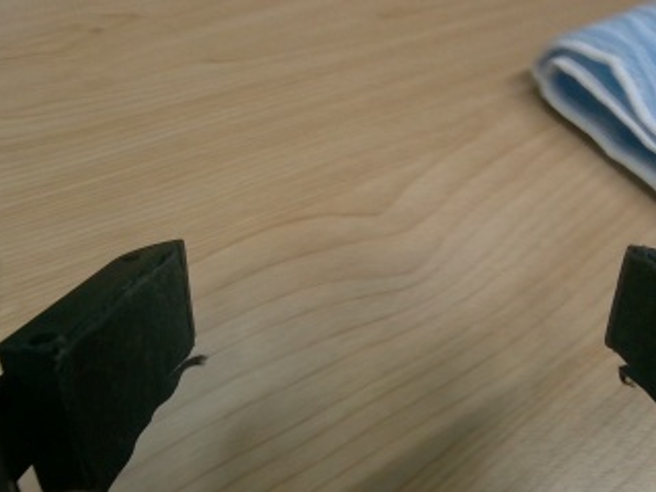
(1) What's the depth to the spot at [290, 382]? Give it in centimetres.
Solution: 12.4
(2) What's the depth to the spot at [259, 214]? Give it in centimetres.
Solution: 15.7
(3) What's the depth to the spot at [115, 46]? Give it in centimetres.
Solution: 21.0
(4) What's the depth to the spot at [339, 279]? Give it in centimetres.
Solution: 14.2
(5) What's the depth to the spot at [183, 384]? Give it in centimetres.
Solution: 12.4
